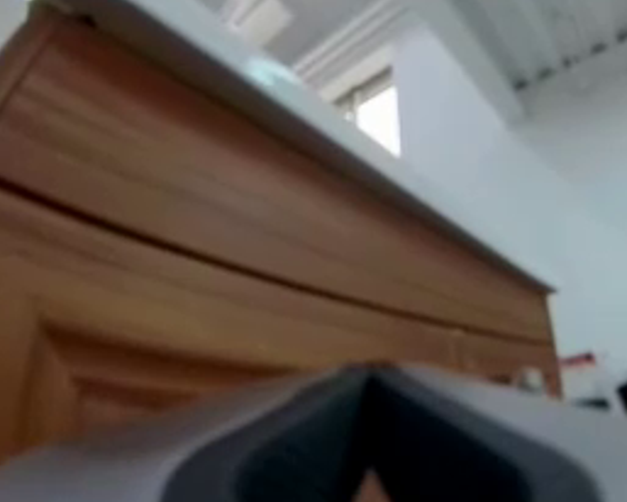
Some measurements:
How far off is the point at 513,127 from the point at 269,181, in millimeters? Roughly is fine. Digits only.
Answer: 3196
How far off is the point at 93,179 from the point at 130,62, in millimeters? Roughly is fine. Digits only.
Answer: 54
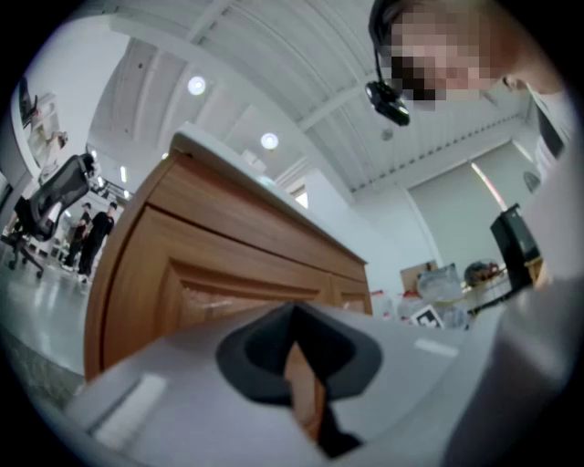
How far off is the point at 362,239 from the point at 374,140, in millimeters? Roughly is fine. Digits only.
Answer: 1829
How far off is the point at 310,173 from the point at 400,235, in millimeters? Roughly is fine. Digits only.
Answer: 3532
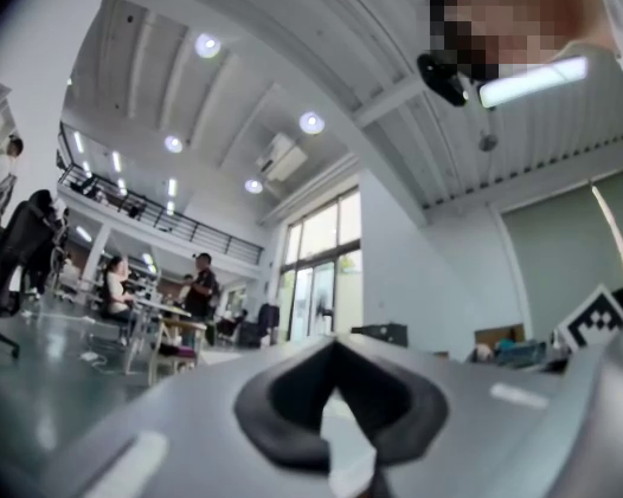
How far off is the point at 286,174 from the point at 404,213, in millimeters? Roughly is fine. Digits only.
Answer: 4007
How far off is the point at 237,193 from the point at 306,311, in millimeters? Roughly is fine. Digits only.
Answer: 5561
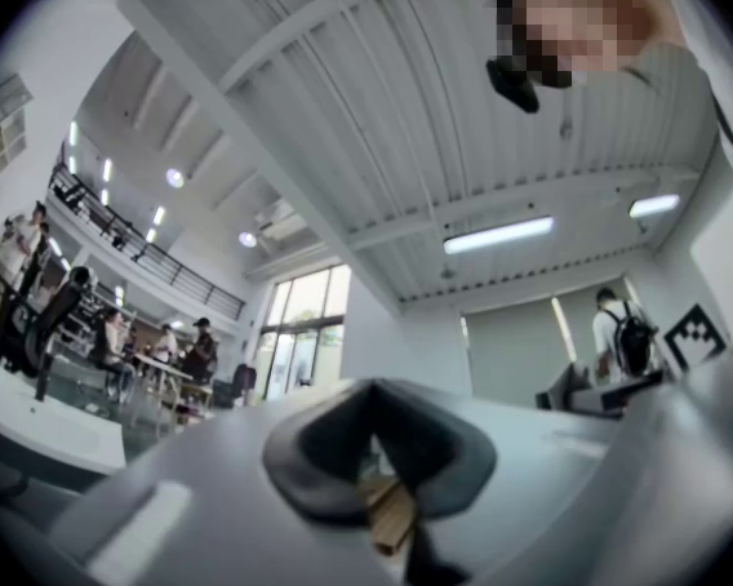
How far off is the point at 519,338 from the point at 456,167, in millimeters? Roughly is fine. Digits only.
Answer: 2871
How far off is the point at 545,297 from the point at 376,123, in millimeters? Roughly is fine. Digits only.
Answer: 3673
